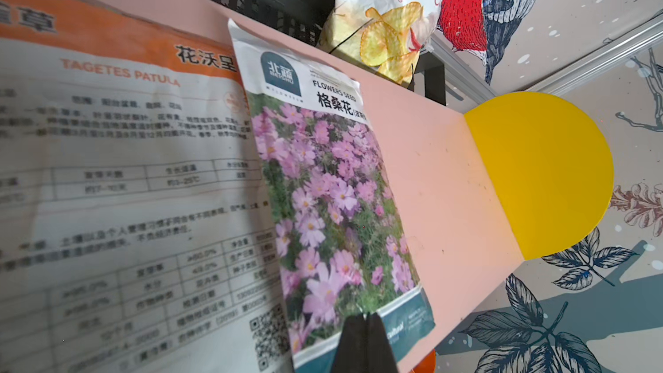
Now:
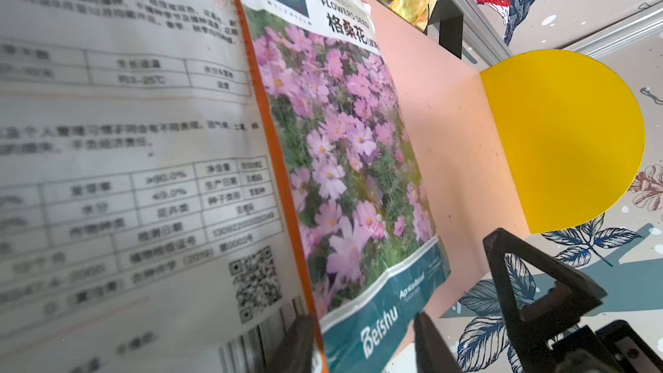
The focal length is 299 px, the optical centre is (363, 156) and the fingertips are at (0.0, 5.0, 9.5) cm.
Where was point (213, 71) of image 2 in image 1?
[234, 165]
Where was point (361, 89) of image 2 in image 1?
[345, 153]
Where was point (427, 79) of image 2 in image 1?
[413, 130]
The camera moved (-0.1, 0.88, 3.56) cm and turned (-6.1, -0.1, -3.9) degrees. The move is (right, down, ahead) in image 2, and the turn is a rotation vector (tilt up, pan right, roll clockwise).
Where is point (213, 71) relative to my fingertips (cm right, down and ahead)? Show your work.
In image 1: (234, 165)
Lens distortion: small, but non-square pixels can throw off triangulation
Estimated depth ≈ 9.3 cm
Right of the camera ≈ -4.7 cm
Down from the camera ≈ -2.5 cm
From the fingertips = (right, down, depth) − fingertips = (-4.7, -2.5, 9.3) − (0.0, 5.0, 9.5) = (-4.7, -7.5, -0.2) cm
Between the fingers? no
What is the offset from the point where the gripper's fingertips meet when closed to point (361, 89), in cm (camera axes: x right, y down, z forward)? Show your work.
In image 1: (345, 153)
Lens distortion: small, but non-square pixels can throw off triangulation
Estimated depth ≈ 15.3 cm
Right of the camera ≈ -0.1 cm
Down from the camera ≈ -3.2 cm
From the fingertips = (right, down, depth) − fingertips = (-0.1, -3.2, 15.3) − (0.0, 5.0, 9.5) = (-0.1, -8.2, 5.8) cm
Between the fingers? no
